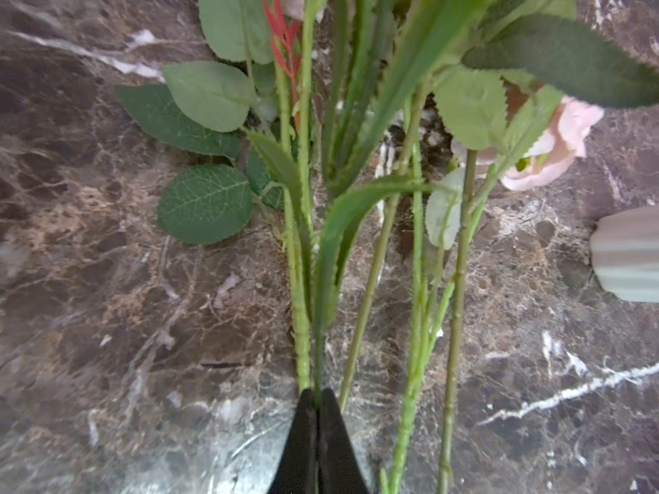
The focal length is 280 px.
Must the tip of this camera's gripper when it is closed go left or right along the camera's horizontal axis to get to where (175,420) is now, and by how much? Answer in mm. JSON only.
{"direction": "left", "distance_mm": 61}

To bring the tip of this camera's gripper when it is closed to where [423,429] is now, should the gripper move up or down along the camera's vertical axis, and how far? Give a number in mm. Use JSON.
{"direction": "down", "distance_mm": 41}

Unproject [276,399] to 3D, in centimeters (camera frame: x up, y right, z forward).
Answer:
(-6.7, -2.5, 12.8)

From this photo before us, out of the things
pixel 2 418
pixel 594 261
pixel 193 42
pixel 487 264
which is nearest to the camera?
pixel 2 418

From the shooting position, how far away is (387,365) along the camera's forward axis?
0.15 metres

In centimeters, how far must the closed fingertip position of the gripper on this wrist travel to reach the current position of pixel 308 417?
1.8

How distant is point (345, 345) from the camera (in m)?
0.14

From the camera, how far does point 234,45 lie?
11.7 centimetres

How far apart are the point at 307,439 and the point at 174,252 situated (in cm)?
9.0

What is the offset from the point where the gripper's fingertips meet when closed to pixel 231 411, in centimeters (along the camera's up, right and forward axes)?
(-1.9, -4.0, 2.7)

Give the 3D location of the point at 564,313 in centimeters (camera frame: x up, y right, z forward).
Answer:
(-4.1, 15.4, 19.0)

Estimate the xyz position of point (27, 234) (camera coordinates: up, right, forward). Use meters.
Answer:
(0.005, -0.119, 0.103)

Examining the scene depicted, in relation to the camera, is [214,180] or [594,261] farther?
[594,261]

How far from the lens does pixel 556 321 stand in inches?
7.37

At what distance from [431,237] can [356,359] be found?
6.8cm

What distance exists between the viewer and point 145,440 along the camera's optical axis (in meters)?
0.11

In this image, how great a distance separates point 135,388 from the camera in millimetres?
111

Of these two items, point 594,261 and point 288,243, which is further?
point 594,261

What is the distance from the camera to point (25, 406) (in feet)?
0.33

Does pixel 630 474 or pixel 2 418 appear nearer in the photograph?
pixel 2 418

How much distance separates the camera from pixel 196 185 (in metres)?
0.11

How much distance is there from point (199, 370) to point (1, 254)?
0.282 feet

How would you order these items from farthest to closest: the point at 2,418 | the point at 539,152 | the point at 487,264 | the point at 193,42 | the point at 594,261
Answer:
the point at 594,261 → the point at 487,264 → the point at 539,152 → the point at 193,42 → the point at 2,418

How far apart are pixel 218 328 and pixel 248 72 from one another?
109mm

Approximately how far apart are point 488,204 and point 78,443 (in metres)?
0.23

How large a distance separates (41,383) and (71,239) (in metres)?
0.05

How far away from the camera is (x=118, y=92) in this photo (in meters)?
0.11
